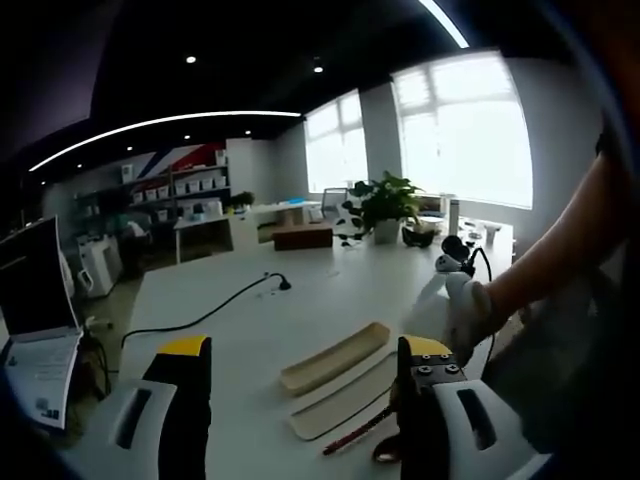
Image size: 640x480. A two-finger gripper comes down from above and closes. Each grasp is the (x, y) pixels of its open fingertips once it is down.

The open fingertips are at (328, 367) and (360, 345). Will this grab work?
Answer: No

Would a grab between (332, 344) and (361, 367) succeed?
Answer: Yes

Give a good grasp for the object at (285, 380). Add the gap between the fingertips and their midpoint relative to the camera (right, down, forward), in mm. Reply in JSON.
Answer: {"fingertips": [[325, 347], [355, 371]], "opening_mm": 88, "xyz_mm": [54, 220, 354]}

